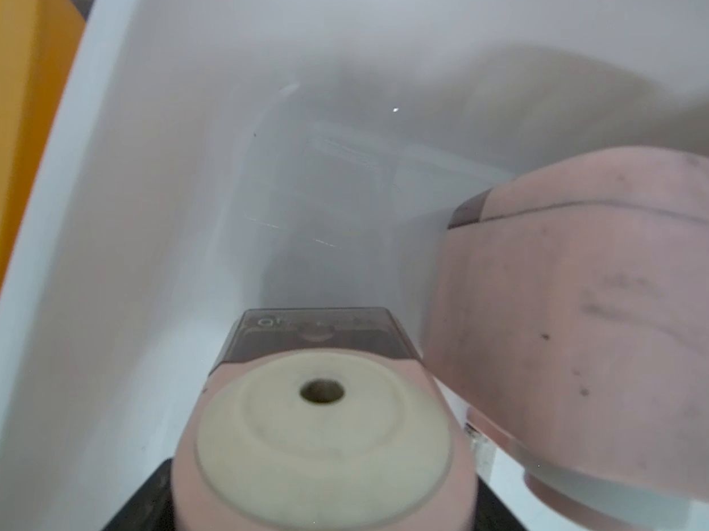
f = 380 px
Q: What's the depth of the pink sharpener at <322, 451> in this frame? Round it.
A: 7cm
Q: How far off is point <210, 344> from whoever took this picture? Round it.
A: 14cm
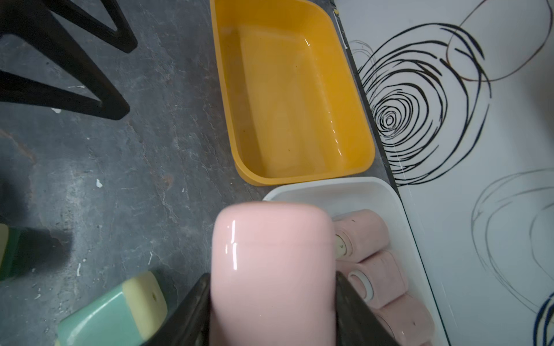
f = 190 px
Q: What's the depth of point <63, 222> in this frame? Round it.
A: 24cm
Q: How far off is the yellow box at <230, 120> from whoever took this picture? Round it.
A: 26cm
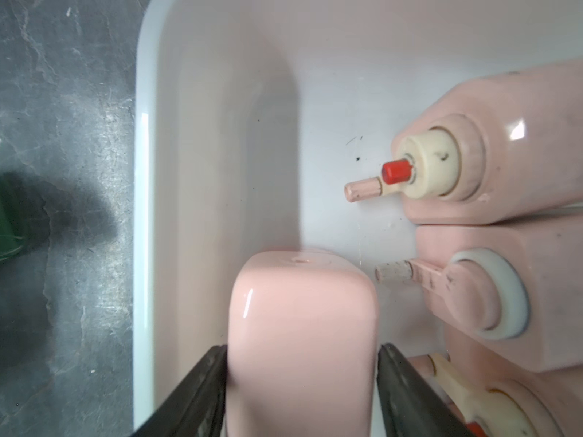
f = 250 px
Q: What's the depth of point <338, 148> in this frame? Round it.
A: 16cm
Q: How far off is point <92, 236> from whoever took this picture? Round it.
A: 16cm
